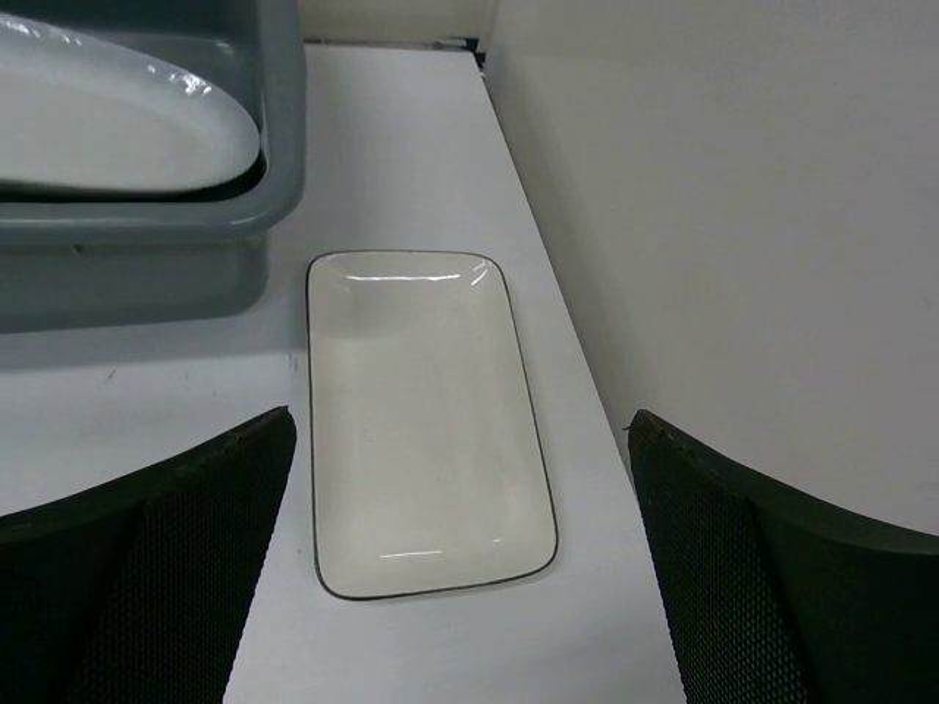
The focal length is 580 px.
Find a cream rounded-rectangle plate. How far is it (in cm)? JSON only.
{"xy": [432, 495], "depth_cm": 39.8}
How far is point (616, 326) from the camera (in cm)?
47.0
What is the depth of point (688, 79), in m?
0.359
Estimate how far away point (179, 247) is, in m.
0.314
